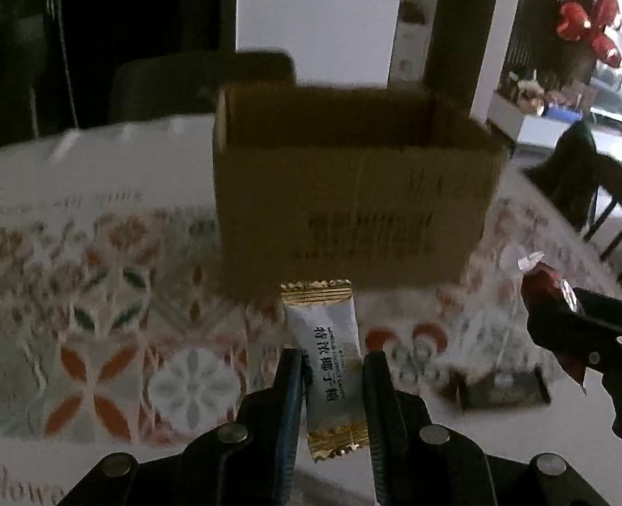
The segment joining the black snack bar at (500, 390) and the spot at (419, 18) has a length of 374 centimetres.
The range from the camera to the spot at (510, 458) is 23 centimetres.
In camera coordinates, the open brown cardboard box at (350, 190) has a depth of 27 centimetres.
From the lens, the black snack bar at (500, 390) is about 27 centimetres away.
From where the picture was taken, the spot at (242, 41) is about 122 centimetres away.
